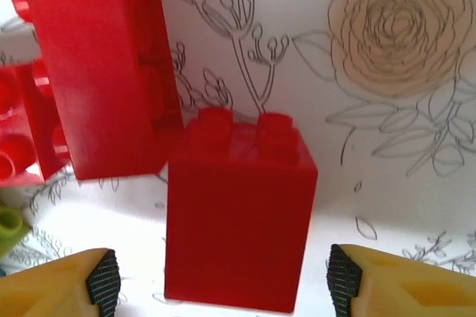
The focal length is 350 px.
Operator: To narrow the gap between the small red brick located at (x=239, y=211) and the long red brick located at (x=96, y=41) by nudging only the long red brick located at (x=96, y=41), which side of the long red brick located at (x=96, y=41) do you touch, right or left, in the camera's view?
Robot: left
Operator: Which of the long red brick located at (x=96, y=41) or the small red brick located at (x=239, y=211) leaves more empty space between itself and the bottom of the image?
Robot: the long red brick
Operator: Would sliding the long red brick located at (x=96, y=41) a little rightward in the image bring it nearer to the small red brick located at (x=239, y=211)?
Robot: yes
